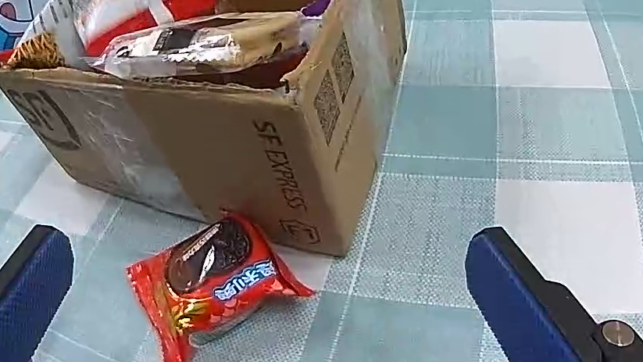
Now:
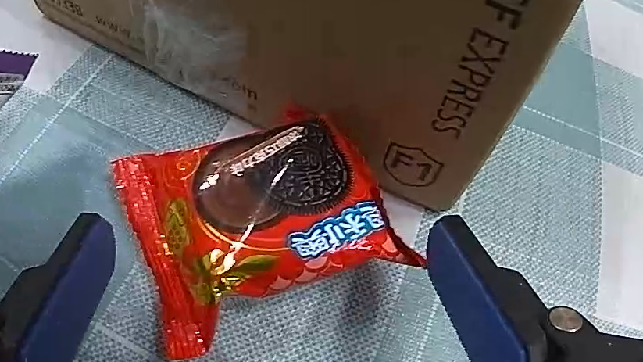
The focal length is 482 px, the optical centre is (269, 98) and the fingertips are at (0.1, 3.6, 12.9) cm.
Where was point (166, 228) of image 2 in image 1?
[158, 302]
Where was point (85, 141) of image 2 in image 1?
[115, 259]
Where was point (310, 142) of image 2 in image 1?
[224, 232]
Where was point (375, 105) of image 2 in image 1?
[260, 200]
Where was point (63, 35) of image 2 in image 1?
[91, 192]
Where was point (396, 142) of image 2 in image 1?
[282, 219]
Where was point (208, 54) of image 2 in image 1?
[168, 190]
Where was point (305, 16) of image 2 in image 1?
[195, 161]
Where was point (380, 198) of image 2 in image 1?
[275, 257]
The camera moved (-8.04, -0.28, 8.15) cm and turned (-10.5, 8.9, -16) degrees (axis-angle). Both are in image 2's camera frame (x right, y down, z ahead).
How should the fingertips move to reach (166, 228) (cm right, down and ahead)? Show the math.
In image 1: (158, 302)
Lens distortion: too large to triangulate
Estimated depth ≈ 14.4 cm
Right of the camera ≈ -3.2 cm
Down from the camera ≈ 4.1 cm
Offset = (right, down, depth) − fingertips = (-3.2, 4.1, 14.4) − (0.1, 3.6, 12.9) = (-3.3, 0.5, 1.5) cm
Is that point where the fingertips would close? maybe
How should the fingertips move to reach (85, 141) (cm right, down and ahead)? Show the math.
In image 1: (115, 259)
Lens distortion: too large to triangulate
Estimated depth ≈ 18.4 cm
Right of the camera ≈ -7.4 cm
Down from the camera ≈ 1.7 cm
Offset = (right, down, depth) − fingertips = (-7.4, 1.7, 18.4) − (0.1, 3.6, 12.9) = (-7.5, -1.9, 5.5) cm
Is that point where the fingertips would close? no
